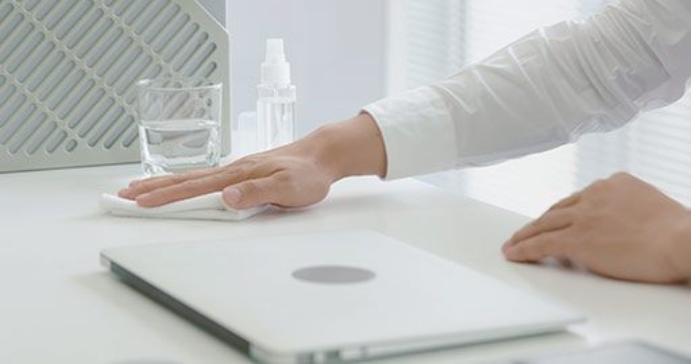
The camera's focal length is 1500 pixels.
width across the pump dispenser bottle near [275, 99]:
0.04 m
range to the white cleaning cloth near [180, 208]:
1.24 m
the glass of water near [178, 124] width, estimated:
0.07 m
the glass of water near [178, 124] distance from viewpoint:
1.36 m
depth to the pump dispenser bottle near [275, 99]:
1.49 m
